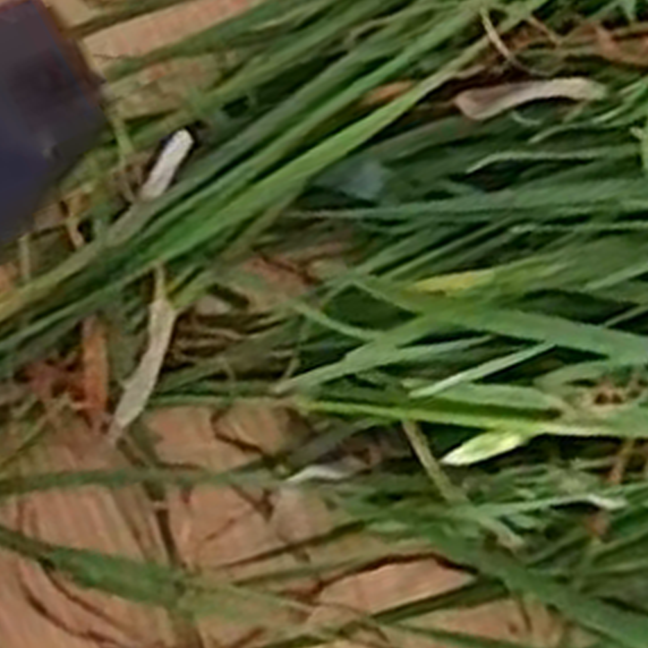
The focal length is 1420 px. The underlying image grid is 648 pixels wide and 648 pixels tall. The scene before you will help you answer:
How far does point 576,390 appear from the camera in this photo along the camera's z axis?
37.6 centimetres

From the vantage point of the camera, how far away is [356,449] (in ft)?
1.311

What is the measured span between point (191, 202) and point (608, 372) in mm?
122

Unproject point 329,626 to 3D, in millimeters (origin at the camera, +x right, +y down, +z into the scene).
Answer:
(1, 81, 394)

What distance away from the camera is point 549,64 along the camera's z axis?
0.401m

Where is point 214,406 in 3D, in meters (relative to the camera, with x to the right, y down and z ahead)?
(-0.031, 0.023, 0.401)

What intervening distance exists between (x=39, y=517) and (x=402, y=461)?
4.00 inches

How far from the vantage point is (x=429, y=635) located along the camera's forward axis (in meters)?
0.390

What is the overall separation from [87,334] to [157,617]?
79mm

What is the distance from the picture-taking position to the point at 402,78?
40.8 centimetres

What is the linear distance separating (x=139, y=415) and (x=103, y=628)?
2.29 inches

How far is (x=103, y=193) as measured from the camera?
408mm

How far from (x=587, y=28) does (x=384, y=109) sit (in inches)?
2.37

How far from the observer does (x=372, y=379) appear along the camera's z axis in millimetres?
392

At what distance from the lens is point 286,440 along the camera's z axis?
0.407m

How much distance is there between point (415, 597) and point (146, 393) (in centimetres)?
9.2

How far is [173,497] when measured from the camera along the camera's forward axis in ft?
1.291

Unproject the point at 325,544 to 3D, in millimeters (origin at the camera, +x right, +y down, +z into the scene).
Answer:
(0, 59, 392)
